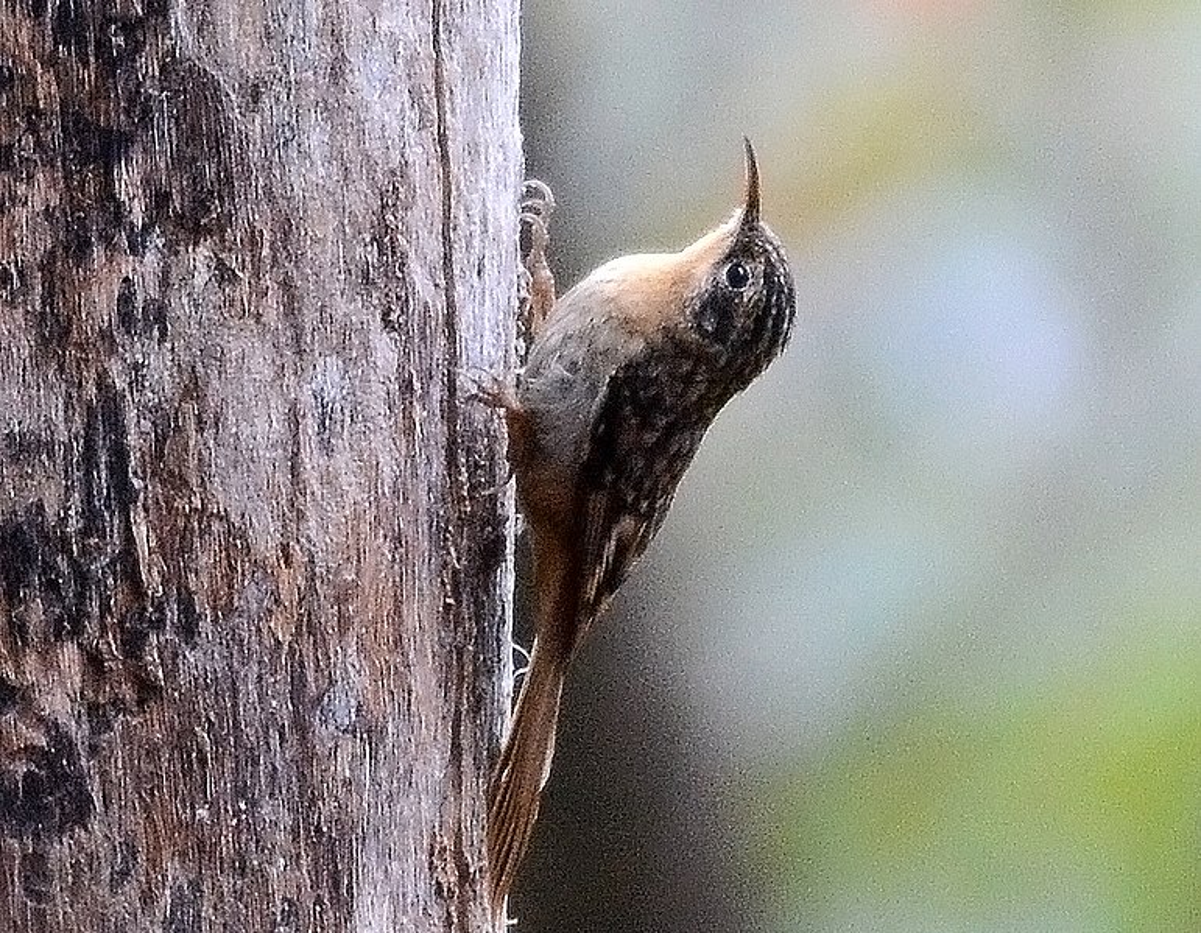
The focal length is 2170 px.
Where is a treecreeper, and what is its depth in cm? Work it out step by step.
Location: (617, 440)
Endpoints: (493, 907), (748, 140)
Size in the image = √((748 − 493)² + (907 − 140)²) = 808 px
Real size ≈ 12.8 cm
Distance from the camera = focal length × real size ÷ size in the image = 2170 × 12.8 ÷ 808 = 34.4 cm
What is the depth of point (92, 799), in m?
0.275
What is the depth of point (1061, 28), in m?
0.432
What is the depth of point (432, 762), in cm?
30.6
